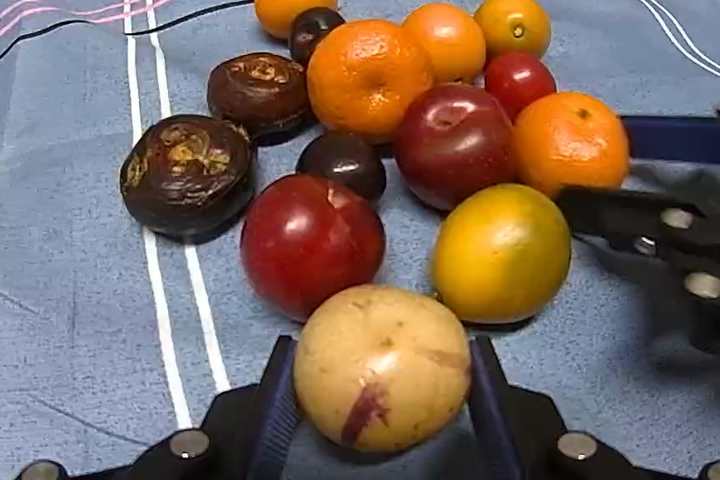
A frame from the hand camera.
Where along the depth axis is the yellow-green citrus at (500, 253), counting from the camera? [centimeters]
12.8cm
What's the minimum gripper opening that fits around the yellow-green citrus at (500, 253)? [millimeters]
39mm
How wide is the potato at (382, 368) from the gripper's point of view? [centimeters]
3.8cm
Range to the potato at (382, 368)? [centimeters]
9.9cm
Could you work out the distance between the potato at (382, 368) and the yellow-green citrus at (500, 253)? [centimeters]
4.7cm
